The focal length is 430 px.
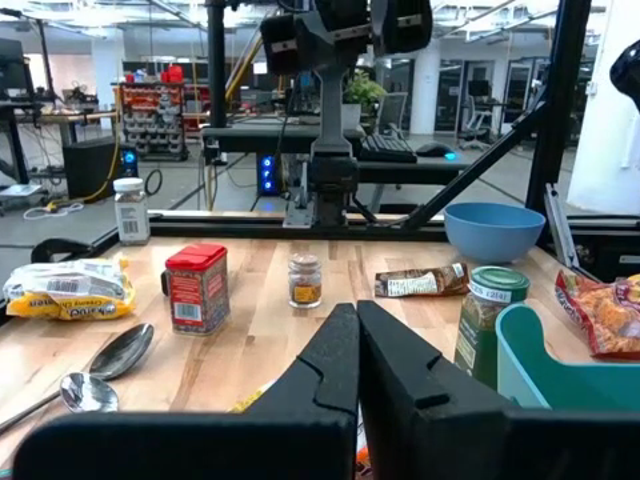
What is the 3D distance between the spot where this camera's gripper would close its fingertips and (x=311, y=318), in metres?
0.394

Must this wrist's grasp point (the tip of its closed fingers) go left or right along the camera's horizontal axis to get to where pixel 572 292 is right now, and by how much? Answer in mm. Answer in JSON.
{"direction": "right", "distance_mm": 279}

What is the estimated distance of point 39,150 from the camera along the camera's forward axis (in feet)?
15.591

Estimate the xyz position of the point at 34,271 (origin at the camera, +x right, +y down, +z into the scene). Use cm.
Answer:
(-32.4, 3.6, 48.0)

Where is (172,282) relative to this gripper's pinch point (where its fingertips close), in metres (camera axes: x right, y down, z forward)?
(-0.161, 0.023, 0.335)

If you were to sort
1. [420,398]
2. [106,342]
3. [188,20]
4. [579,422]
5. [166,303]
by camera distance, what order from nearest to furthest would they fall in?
[579,422] → [420,398] → [106,342] → [166,303] → [188,20]

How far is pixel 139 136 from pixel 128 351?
4832 mm

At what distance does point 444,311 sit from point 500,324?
26.2cm

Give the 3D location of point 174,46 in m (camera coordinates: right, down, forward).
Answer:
(-1.522, -2.020, 4.469)

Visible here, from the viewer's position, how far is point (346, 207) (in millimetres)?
778

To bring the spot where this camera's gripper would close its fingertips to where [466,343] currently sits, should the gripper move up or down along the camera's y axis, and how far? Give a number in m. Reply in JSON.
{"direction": "down", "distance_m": 0.067}

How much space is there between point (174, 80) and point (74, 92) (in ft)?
3.352

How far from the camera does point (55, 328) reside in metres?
0.462

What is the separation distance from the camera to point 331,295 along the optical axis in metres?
0.555

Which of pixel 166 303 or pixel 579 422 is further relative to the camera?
pixel 166 303

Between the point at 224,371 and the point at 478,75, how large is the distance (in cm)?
446.1

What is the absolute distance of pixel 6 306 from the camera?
18.65 inches

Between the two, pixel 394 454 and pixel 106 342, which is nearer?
pixel 394 454

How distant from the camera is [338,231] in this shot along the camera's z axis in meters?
0.767

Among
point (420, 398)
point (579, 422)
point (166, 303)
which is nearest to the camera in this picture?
point (579, 422)

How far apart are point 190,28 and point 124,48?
70.9cm

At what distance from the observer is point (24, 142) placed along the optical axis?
15.314 ft

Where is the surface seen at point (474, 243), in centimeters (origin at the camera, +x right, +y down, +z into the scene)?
(23.0, 0.5, 64.8)

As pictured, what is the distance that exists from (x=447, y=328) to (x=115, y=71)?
16.312 feet

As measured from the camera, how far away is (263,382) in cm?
38.5

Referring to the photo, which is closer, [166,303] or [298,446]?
[298,446]

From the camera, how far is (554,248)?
2.350 ft
